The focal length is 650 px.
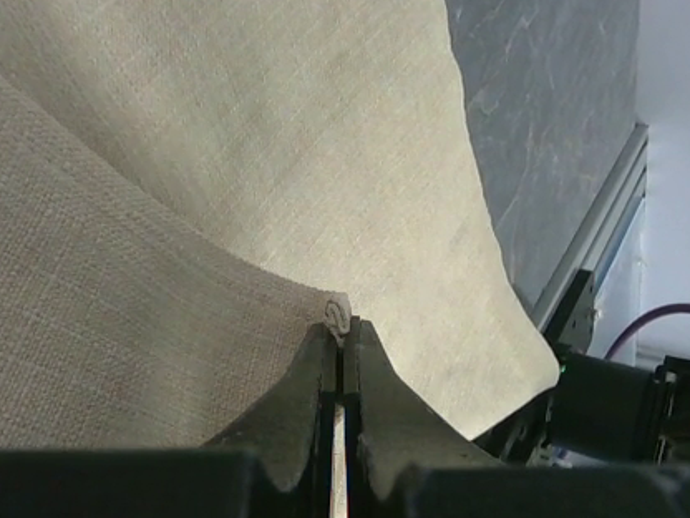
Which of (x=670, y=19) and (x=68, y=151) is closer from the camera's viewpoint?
(x=68, y=151)

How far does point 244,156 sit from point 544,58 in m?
0.230

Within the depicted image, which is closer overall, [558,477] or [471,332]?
[558,477]

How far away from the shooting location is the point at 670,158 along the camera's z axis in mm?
600

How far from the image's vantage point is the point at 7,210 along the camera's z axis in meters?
0.115

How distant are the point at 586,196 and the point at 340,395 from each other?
398 mm

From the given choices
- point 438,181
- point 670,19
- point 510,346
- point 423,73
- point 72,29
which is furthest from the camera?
point 670,19

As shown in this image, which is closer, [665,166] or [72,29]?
[72,29]

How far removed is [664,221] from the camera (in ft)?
2.119

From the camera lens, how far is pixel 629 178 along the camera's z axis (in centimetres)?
55.6

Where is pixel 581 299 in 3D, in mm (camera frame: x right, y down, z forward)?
(168, 29, 459)

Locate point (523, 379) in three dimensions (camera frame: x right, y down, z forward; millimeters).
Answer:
(92, 62, 335)

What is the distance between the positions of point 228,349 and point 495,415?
19.5 cm

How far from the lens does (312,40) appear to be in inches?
7.06

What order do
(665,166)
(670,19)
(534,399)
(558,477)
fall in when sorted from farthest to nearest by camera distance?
(665,166), (670,19), (534,399), (558,477)

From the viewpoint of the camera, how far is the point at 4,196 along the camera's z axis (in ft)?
0.374

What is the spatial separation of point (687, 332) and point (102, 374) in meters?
0.692

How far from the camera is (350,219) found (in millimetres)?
210

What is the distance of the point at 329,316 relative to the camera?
152mm

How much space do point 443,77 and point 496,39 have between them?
0.060 metres

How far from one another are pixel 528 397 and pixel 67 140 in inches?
11.30

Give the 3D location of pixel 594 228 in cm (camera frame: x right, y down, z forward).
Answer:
(18.6, -2.3, 48.2)

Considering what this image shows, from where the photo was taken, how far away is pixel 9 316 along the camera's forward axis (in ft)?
0.388
